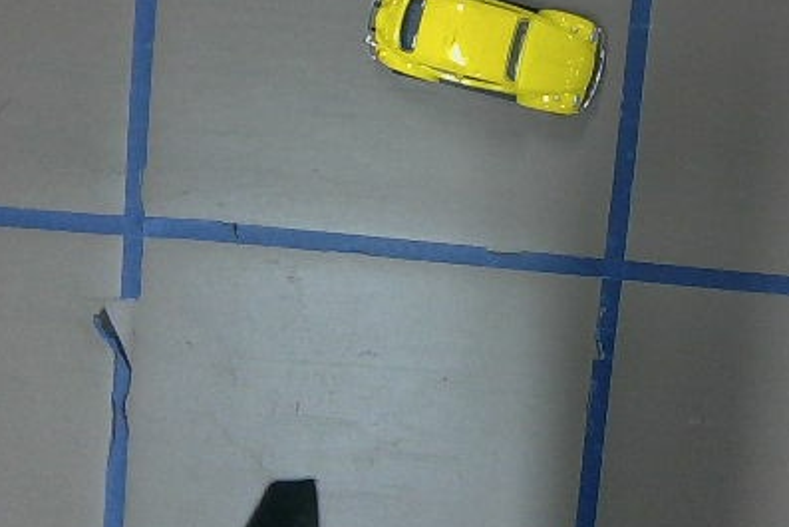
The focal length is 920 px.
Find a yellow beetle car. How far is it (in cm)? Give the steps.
Location: (434, 30)
Opposite edges: (372, 13), (601, 73)
Apparent size = sqrt((601 - 372)^2 + (73 - 13)^2) = 237 px
Actual size: about 11.3 cm
Distance from the camera = focal length * actual size / apparent size = 920 * 11.3 / 237 = 43.9 cm
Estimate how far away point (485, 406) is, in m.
0.469
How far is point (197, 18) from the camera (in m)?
0.454
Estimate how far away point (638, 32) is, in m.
0.455
